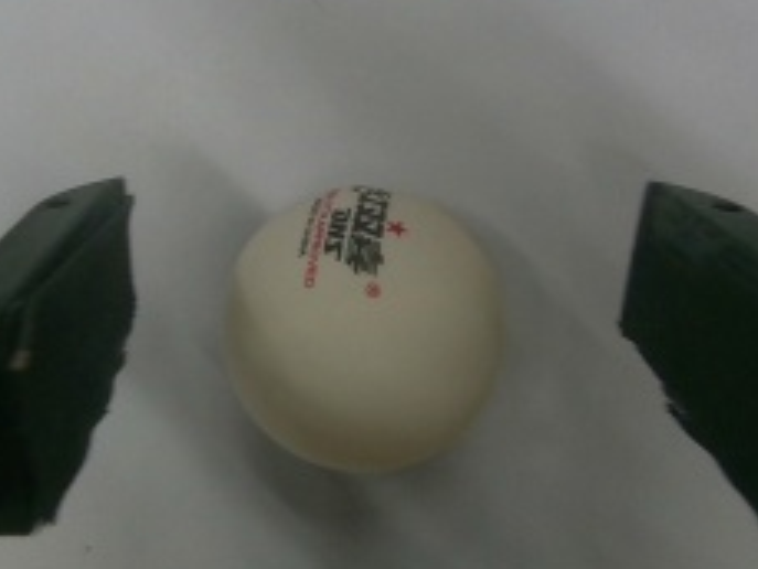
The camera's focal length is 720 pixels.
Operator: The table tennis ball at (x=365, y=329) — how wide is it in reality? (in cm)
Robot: It measures about 3.6 centimetres.
